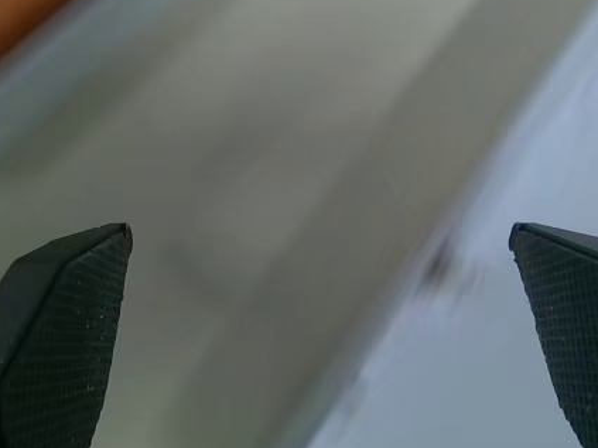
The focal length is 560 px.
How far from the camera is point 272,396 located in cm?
11.6

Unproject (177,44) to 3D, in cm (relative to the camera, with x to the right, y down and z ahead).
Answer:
(-3.0, -4.4, 13.4)

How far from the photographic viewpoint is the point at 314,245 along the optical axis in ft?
0.426

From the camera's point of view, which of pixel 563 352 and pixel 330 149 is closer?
pixel 563 352

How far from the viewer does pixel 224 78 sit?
0.136 metres

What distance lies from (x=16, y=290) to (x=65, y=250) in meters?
0.011

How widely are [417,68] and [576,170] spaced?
0.156 ft

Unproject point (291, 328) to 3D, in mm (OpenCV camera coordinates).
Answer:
(-2, 23, 122)

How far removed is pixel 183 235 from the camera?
0.407 feet

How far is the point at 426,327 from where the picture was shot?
12.3 cm

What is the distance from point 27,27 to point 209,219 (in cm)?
5.5

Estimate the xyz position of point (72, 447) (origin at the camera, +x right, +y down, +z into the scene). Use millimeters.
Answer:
(-30, 29, 72)

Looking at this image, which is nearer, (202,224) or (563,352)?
(563,352)

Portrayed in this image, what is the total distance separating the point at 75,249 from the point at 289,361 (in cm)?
5.7

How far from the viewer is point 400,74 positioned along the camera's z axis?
146 mm

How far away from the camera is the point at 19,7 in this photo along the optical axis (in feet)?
0.353

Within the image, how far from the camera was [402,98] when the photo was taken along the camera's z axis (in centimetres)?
14.4

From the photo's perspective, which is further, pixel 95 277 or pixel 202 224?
pixel 202 224

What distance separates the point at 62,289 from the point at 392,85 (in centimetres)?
10.2

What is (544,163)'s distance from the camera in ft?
0.466

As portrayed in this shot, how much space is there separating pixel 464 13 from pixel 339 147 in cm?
5.5
